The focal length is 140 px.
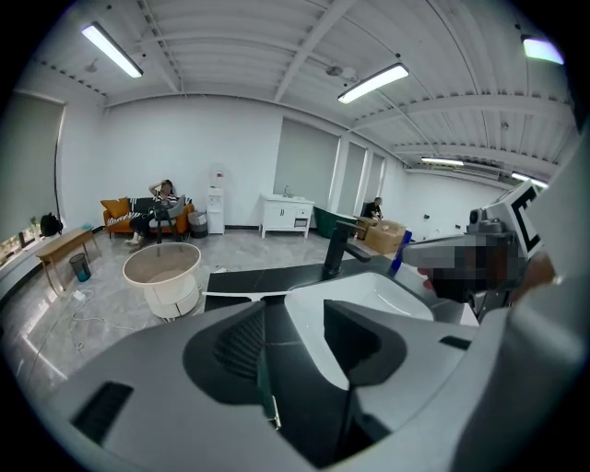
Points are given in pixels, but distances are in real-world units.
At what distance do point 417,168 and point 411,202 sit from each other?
1.248 meters

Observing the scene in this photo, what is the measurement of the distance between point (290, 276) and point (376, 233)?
294.3 centimetres

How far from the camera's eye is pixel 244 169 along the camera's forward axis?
2.413 meters

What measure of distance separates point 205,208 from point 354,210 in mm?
3798

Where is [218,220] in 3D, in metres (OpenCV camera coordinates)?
(-1.388, -0.266, 2.300)

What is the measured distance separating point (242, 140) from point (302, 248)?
2.295 metres

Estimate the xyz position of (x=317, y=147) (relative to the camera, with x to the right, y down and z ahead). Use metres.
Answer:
(0.485, -2.016, 2.867)

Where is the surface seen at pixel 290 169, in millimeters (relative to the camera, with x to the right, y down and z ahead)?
(-120, -1431, 2820)

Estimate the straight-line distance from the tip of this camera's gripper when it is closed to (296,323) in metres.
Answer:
0.205

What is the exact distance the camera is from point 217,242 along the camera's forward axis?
6.783ft

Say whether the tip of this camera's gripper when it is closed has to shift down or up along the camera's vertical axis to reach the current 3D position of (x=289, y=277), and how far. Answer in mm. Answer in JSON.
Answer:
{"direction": "down", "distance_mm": 71}

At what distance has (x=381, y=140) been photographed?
3009 millimetres

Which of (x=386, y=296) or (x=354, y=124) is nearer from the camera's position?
(x=386, y=296)

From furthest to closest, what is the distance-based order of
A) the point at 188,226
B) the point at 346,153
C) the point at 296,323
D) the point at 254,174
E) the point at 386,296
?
1. the point at 346,153
2. the point at 254,174
3. the point at 188,226
4. the point at 386,296
5. the point at 296,323

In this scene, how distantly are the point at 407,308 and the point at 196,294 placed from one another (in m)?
1.340

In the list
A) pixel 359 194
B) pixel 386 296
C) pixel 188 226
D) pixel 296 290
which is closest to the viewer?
pixel 296 290

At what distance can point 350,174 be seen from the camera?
3.437 m

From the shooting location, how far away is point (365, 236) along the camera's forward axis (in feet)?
10.294

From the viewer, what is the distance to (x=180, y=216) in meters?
1.743

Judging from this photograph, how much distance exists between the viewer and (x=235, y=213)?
8.668 feet

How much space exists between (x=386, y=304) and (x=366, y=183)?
3.988 m

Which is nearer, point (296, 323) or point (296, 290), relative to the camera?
point (296, 323)

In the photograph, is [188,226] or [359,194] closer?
[188,226]

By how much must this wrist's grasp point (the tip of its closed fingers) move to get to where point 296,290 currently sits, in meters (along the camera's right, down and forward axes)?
(-0.008, 0.092, 0.241)

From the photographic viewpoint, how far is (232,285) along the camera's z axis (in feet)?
1.062

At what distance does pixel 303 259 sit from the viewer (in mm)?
2066

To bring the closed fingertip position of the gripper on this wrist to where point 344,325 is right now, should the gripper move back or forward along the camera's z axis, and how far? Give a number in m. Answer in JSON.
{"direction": "back", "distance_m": 0.048}
